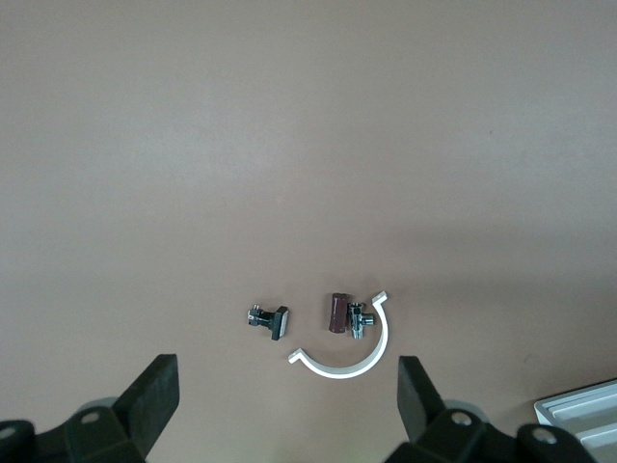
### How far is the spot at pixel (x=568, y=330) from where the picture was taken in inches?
That's 24.5 inches.

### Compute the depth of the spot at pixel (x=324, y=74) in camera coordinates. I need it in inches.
Approximately 23.1 inches.

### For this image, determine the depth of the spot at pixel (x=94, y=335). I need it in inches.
It's 26.2 inches away.

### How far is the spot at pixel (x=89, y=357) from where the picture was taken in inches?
The camera is 26.4 inches from the spot at pixel (x=89, y=357).

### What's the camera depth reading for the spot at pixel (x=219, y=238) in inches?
It's roughly 24.8 inches from the lens.

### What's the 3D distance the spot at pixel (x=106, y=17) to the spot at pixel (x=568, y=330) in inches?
Around 35.9 inches, point to point.

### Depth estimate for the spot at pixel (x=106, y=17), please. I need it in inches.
23.2 inches.

